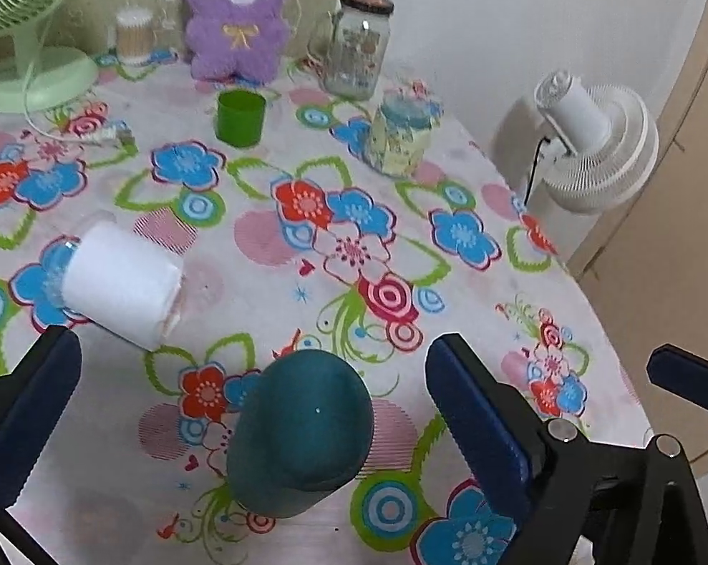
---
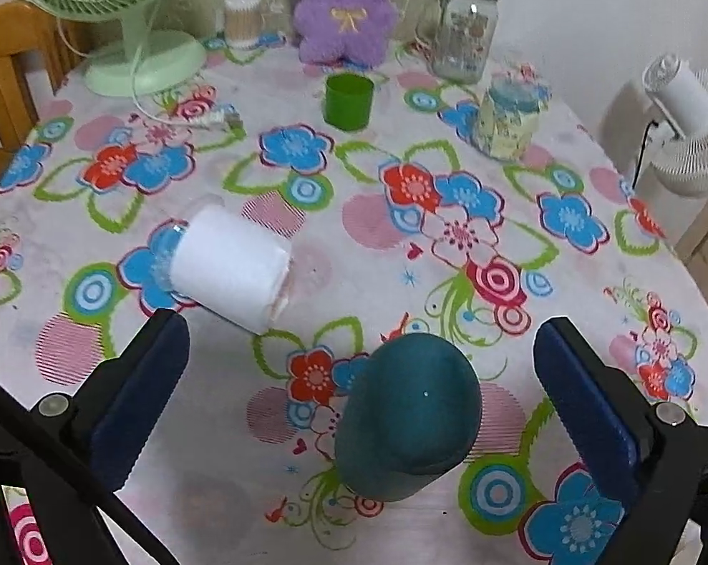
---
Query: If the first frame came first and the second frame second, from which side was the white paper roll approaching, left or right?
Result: left
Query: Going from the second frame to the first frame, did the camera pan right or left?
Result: right
